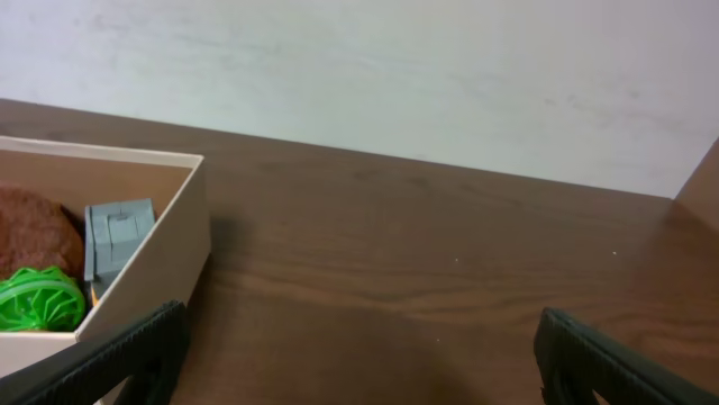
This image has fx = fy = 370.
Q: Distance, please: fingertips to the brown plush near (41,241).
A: 262 millimeters.
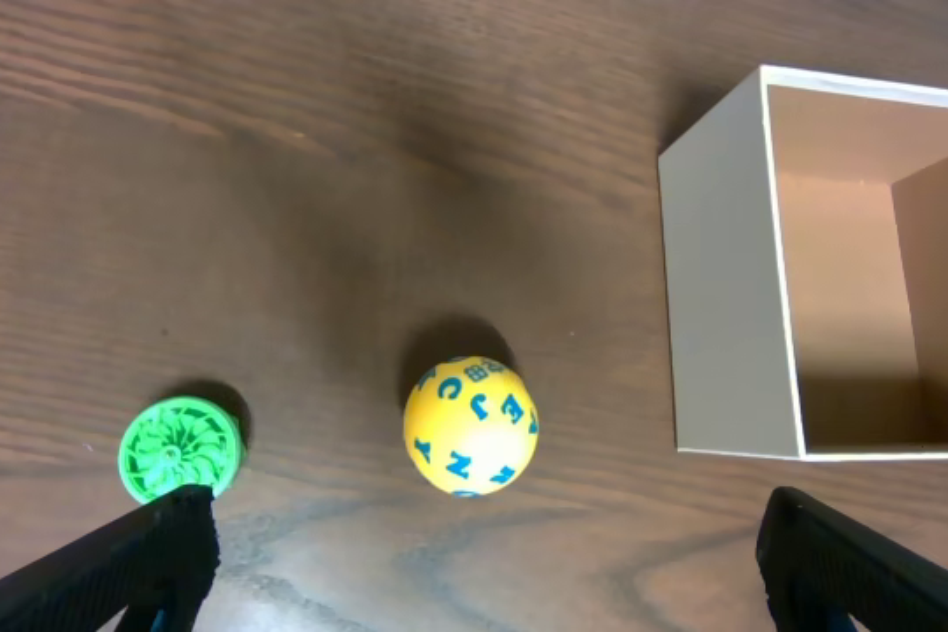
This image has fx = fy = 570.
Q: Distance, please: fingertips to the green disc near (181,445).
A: 213 millimeters.
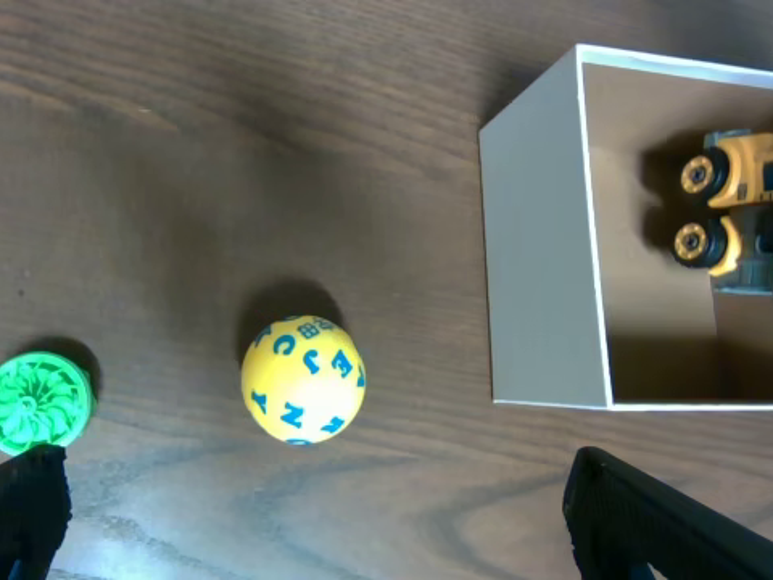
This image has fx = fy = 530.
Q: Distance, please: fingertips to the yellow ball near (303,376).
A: 155 millimeters.
